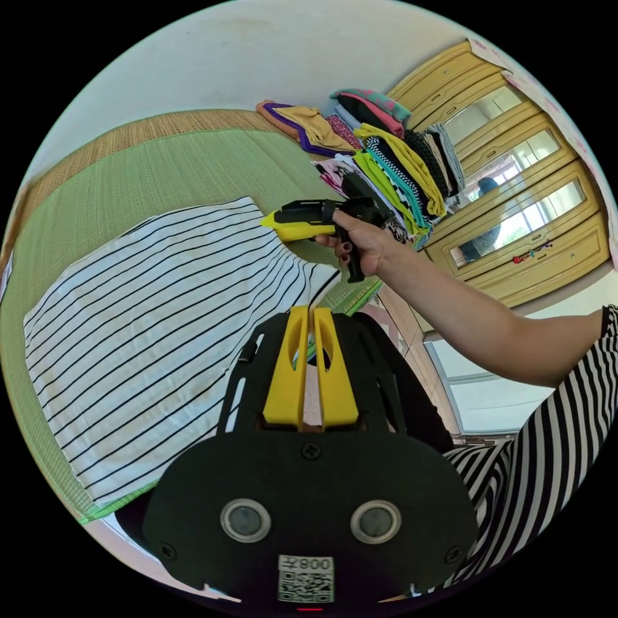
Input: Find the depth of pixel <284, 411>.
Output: 6.4 cm
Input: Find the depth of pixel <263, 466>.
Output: 4.3 cm
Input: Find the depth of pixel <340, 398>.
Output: 6.9 cm
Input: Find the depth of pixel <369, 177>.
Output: 52.8 cm
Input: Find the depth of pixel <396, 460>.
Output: 4.3 cm
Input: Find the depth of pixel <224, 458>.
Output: 4.3 cm
